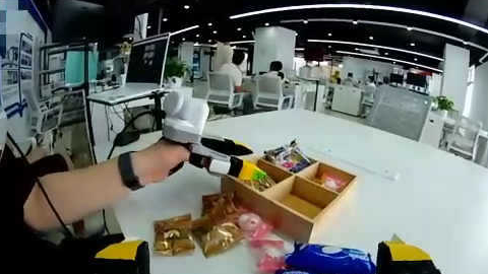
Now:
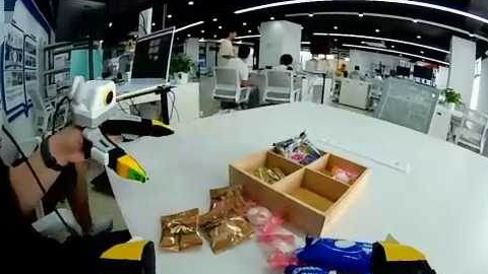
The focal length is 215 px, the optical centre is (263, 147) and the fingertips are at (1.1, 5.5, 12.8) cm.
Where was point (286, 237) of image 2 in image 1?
[275, 242]
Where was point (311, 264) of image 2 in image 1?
[299, 268]
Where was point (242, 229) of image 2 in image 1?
[233, 235]
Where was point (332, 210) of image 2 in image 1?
[321, 217]
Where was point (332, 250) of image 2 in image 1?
[320, 255]
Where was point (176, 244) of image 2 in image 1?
[169, 248]
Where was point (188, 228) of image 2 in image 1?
[181, 233]
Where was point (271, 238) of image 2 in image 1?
[261, 244]
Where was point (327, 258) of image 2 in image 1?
[315, 263]
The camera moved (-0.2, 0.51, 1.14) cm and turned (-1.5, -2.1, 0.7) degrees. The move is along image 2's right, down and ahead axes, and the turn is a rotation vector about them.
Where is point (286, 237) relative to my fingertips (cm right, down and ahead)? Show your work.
In image 1: (275, 242)
Lens distortion: small
Corrected for the turn = (275, 242) rotated by (1.5, 2.1, -0.7) degrees = (284, 235)
Parallax in x = 284 - 286 = -2 px, too small to triangulate
Depth ≈ 27.9 cm
Right of the camera ≈ 3.2 cm
Down from the camera ≈ 12.6 cm
Offset = (right, down, depth) - fingertips = (3.2, 12.6, 27.9) - (1.1, 5.5, 12.8) = (2.1, 7.1, 15.1) cm
Between the fingers? no
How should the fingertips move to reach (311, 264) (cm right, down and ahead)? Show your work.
In image 1: (299, 268)
Lens distortion: too large to triangulate
Depth ≈ 21.5 cm
Right of the camera ≈ 5.5 cm
Down from the camera ≈ 13.5 cm
Offset = (right, down, depth) - fingertips = (5.5, 13.5, 21.5) - (1.1, 5.5, 12.8) = (4.4, 8.0, 8.7) cm
Between the fingers? no
